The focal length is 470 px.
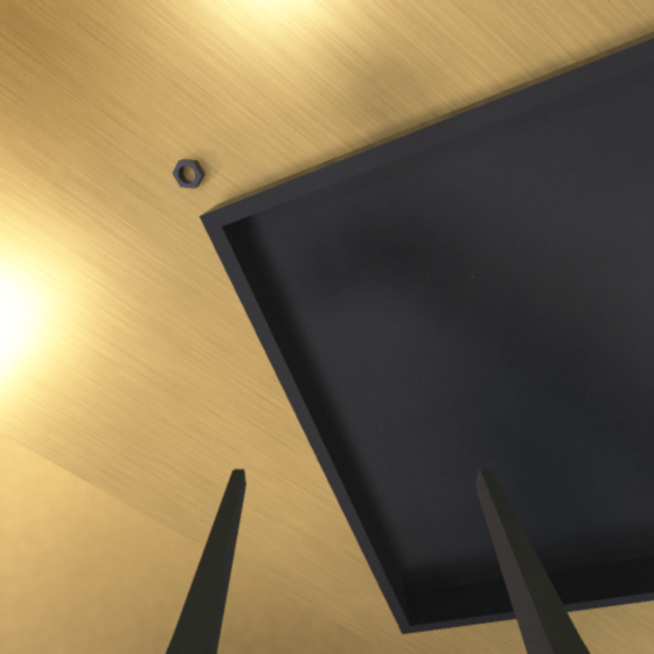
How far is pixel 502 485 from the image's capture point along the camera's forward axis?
0.743 ft

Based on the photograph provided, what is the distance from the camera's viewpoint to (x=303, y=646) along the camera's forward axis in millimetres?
1658

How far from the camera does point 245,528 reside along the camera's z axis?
261 mm

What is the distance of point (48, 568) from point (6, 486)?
1.207 ft

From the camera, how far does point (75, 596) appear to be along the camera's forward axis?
1657 mm

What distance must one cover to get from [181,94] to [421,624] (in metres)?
0.27

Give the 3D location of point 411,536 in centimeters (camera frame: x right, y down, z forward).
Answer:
(4.4, 11.0, 24.7)

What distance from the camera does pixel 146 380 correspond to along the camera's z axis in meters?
0.22

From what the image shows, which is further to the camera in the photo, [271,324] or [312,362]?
[312,362]

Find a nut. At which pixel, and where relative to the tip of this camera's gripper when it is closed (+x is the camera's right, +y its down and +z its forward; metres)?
[180, 173], offset (-0.065, -0.103, 0.034)

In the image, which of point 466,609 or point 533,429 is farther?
point 466,609

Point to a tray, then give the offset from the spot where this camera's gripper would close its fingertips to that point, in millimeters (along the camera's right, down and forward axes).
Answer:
(474, 335), offset (50, -42, 52)

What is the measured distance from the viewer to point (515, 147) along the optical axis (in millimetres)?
162

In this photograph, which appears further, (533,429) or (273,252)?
(533,429)

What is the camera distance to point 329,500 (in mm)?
246

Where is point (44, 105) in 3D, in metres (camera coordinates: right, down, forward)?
(-0.104, -0.082, 0.174)

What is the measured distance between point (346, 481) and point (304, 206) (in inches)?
4.92

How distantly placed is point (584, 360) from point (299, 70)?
157mm

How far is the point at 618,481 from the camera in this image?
21.9 cm
